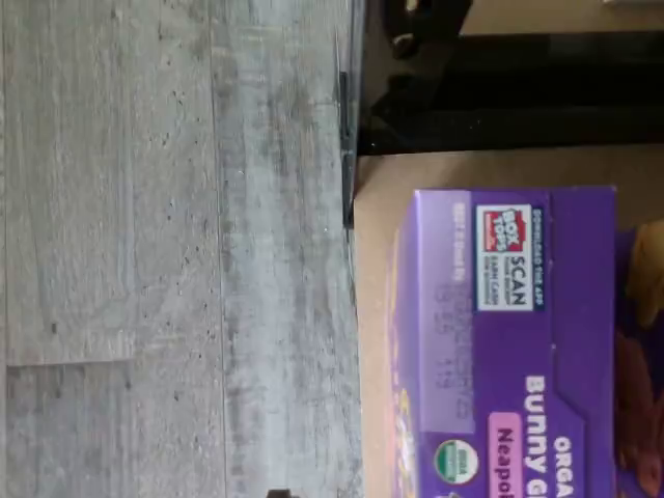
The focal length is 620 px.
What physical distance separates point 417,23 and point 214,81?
0.250 metres

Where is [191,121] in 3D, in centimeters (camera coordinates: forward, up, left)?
(43.0, 9.5, 10.2)

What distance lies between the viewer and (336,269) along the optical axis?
0.423 m

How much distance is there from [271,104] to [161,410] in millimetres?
218

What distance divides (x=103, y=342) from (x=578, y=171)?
0.314 meters

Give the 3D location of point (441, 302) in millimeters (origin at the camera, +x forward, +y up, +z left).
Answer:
(147, -10, -24)

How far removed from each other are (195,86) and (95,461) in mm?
257

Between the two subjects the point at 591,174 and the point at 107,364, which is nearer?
the point at 591,174

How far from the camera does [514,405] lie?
0.143m

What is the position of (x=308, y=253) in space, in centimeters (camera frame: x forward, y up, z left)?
(42.4, 0.5, 2.2)

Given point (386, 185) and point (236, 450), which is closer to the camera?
point (386, 185)

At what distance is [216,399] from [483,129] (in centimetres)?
24.2

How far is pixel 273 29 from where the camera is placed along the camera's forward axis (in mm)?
437

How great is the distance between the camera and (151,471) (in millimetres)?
408

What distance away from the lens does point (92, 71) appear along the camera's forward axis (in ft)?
1.416

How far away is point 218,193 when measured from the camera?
426mm

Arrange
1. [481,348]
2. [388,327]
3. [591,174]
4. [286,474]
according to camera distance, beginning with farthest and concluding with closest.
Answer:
[286,474] → [591,174] → [388,327] → [481,348]

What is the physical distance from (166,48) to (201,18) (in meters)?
0.032

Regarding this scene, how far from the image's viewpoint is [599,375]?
5.65 inches

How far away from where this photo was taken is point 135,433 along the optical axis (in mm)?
410

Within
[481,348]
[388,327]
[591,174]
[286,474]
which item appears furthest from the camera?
[286,474]

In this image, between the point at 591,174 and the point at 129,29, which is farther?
the point at 129,29

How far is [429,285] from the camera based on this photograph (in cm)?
14.7
